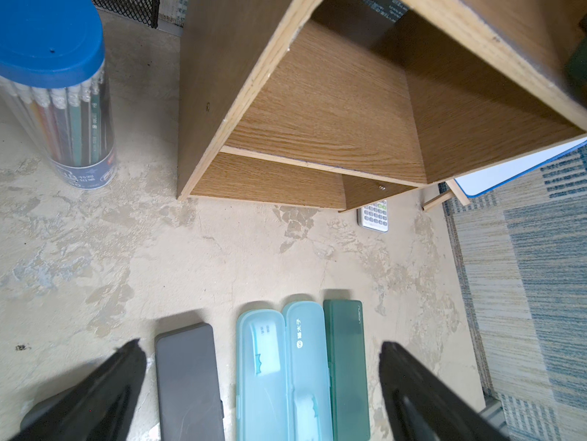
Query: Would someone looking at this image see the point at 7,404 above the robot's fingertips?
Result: No.
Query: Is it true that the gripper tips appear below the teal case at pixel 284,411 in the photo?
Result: No.
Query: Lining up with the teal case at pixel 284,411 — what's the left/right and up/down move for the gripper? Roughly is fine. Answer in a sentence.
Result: Along its own axes, the gripper should go toward the teal case at pixel 284,411 by 27 mm to the right and 294 mm down.
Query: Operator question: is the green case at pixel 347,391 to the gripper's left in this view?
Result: no
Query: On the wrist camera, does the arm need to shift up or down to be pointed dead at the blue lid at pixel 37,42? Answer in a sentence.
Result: For the fingers to point right at the blue lid at pixel 37,42, the wrist-cam view says move up.
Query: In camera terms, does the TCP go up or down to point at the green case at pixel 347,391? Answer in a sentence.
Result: The gripper, to aim squarely at the green case at pixel 347,391, must move in the image down.
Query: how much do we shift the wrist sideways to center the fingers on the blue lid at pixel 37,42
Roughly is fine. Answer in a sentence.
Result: The side-to-side move that centers the gripper on the blue lid at pixel 37,42 is 125 mm to the left.
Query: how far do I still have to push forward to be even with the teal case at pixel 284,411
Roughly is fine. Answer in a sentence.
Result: The along-axis distance from the fingertips to the teal case at pixel 284,411 works out to 128 mm.
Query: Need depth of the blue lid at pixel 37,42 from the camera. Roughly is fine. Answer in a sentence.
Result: The distance between the lens and the blue lid at pixel 37,42 is 135 mm.
